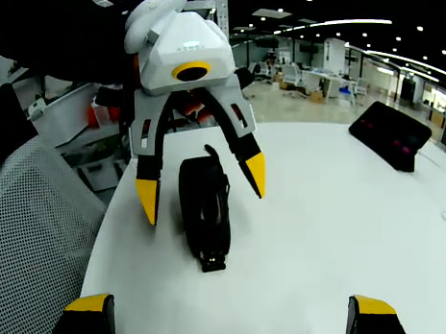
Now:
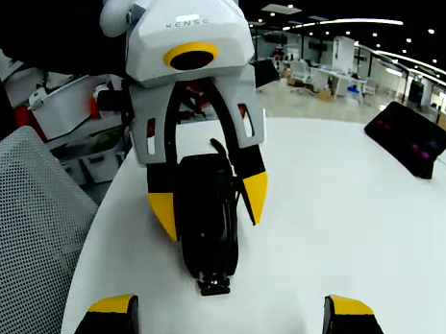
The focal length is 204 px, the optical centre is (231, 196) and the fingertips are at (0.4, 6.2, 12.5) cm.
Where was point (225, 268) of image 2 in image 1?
[222, 248]
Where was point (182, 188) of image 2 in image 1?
[182, 182]
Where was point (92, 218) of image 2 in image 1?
[101, 219]
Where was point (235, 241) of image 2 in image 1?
[228, 225]
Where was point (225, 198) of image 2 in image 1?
[218, 189]
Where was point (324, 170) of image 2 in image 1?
[308, 168]
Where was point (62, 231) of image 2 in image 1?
[73, 231]
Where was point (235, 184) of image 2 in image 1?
[225, 179]
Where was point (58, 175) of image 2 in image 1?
[71, 180]
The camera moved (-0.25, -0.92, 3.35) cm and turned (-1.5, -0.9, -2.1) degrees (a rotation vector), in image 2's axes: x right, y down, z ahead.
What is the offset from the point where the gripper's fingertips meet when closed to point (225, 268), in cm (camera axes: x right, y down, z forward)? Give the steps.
Match in image 1: (222, 248)
Lens distortion: too large to triangulate
Depth by eye ≈ 15.6 cm
Right of the camera ≈ -0.4 cm
Down from the camera ≈ 5.8 cm
From the fingertips = (right, down, depth) - fingertips = (-0.4, 5.8, 15.6) - (0.4, 6.2, 12.5) = (-0.8, -0.4, 3.1) cm
Between the fingers? no
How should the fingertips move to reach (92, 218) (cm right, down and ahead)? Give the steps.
Match in image 1: (101, 219)
Lens distortion: too large to triangulate
Depth by eye ≈ 24.3 cm
Right of the camera ≈ -19.9 cm
Down from the camera ≈ 3.2 cm
From the fingertips = (right, down, depth) - fingertips = (-19.9, 3.2, 24.3) - (0.4, 6.2, 12.5) = (-20.3, -3.0, 11.8) cm
Between the fingers? no
